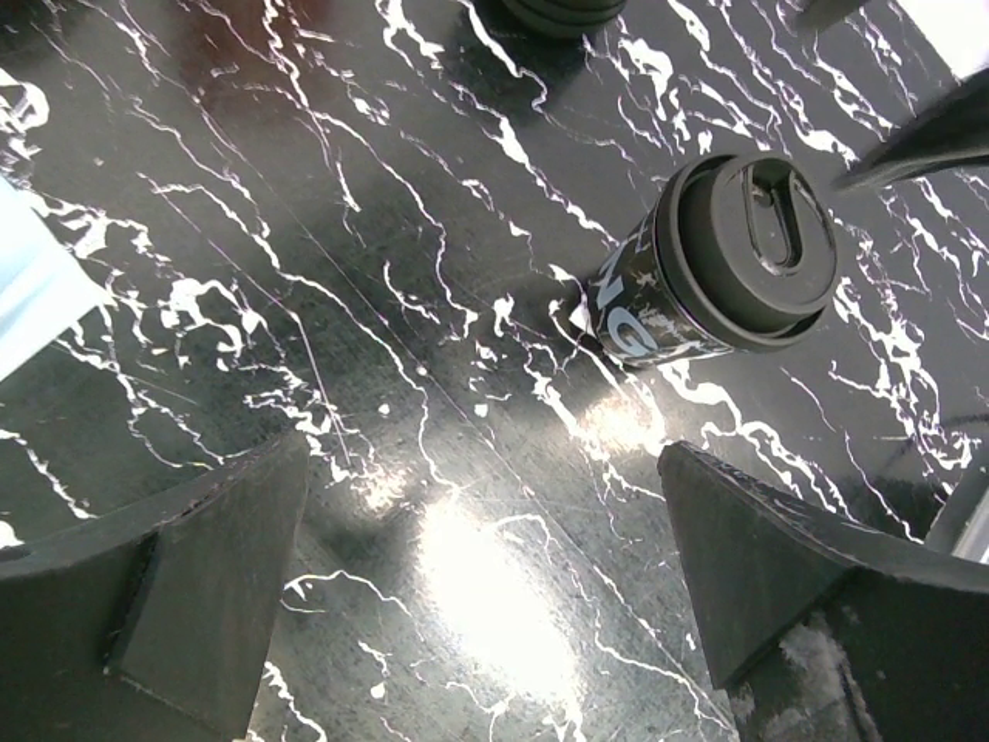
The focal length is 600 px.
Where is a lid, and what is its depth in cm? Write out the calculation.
Pixel: (761, 251)
Endpoints: (713, 169), (803, 319)
Size in pixels = sqrt((803 - 713)^2 + (319 - 169)^2) = 175 px
Actual size ≈ 6.9 cm
Depth = focal length * actual size / size in pixels = 600 * 6.9 / 175 = 23.7 cm
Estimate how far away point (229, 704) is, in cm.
10.4
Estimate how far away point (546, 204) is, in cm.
34.3
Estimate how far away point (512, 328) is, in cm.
32.1
